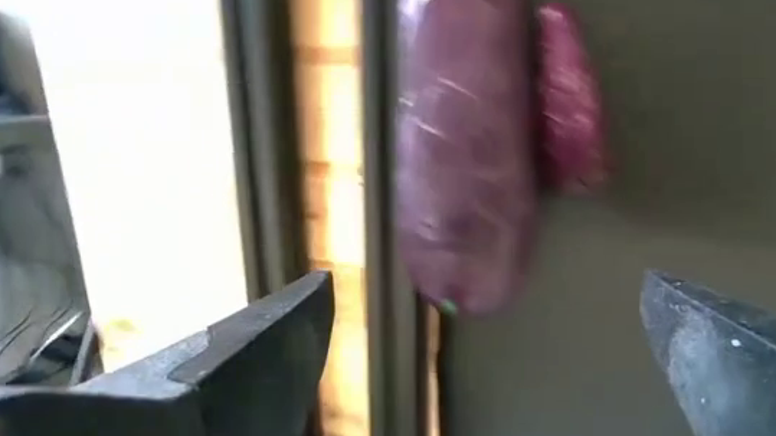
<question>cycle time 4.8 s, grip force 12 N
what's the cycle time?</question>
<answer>4.8 s</answer>
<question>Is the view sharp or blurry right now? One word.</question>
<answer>Blurry</answer>
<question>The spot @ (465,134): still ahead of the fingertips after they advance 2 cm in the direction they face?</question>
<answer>yes</answer>
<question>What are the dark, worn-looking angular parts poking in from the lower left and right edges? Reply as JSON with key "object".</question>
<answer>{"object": "gripper fingers"}</answer>
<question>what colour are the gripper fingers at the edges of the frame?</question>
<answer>The gripper fingers are dark grey.</answer>
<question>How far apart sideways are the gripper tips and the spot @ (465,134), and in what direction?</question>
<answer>left by 0.5 cm</answer>
